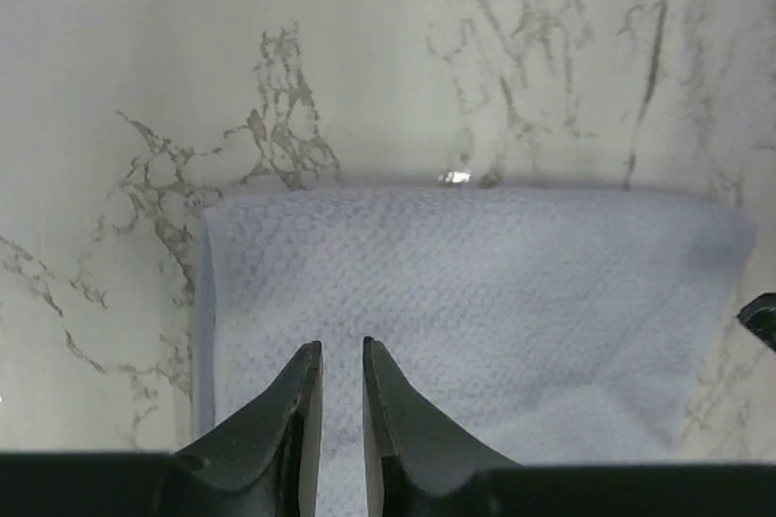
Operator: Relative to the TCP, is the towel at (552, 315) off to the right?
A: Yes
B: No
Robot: A
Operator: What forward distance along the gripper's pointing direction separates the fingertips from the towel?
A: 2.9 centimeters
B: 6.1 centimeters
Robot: B
